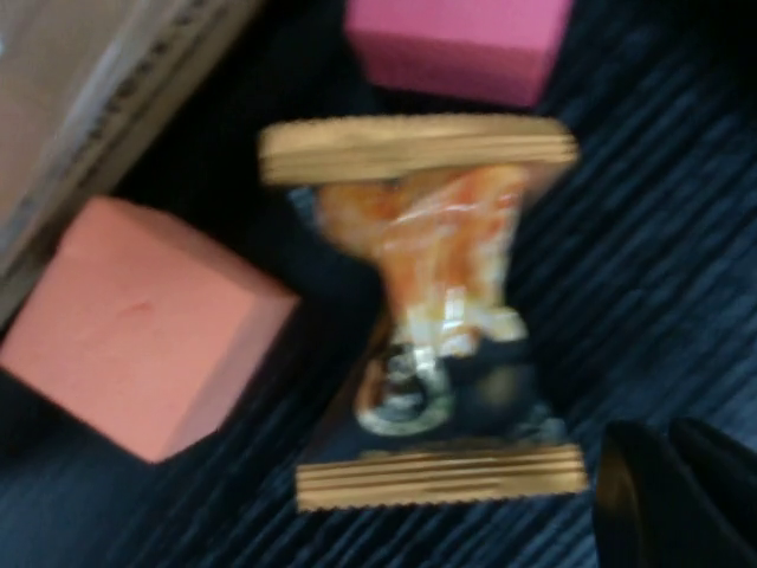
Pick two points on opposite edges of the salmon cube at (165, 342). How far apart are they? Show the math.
Real size ≈ 4.8 cm
Edges: (47, 267), (244, 393)
Size in the image = √((244 - 47)² + (393 - 267)²) = 234 px
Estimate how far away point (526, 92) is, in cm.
14.7
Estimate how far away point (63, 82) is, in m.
0.117
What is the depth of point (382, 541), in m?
0.164
